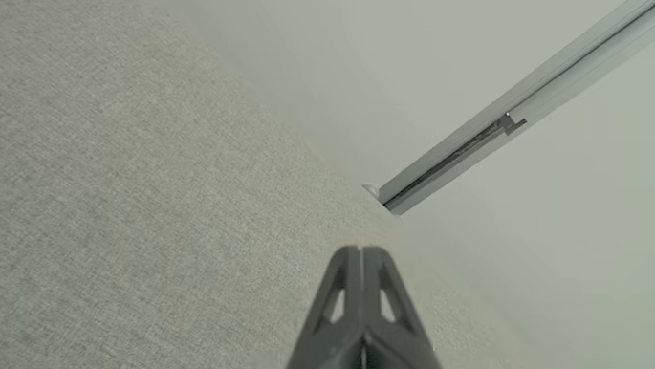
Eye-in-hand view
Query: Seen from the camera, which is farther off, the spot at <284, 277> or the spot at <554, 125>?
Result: The spot at <554, 125>.
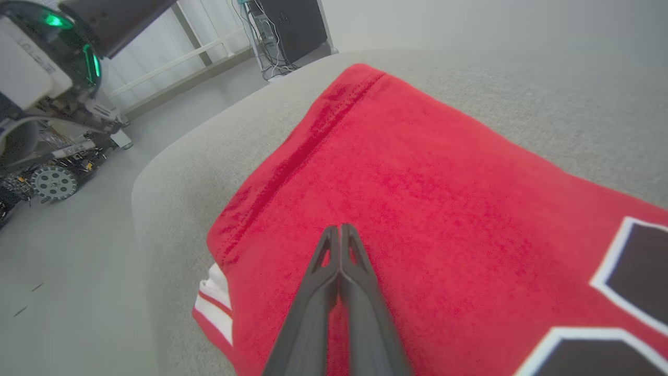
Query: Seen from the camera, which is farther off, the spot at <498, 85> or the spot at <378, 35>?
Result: The spot at <378, 35>.
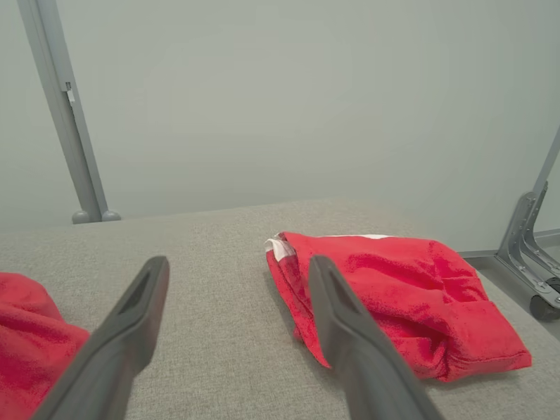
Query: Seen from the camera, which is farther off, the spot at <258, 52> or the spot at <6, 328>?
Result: The spot at <258, 52>.
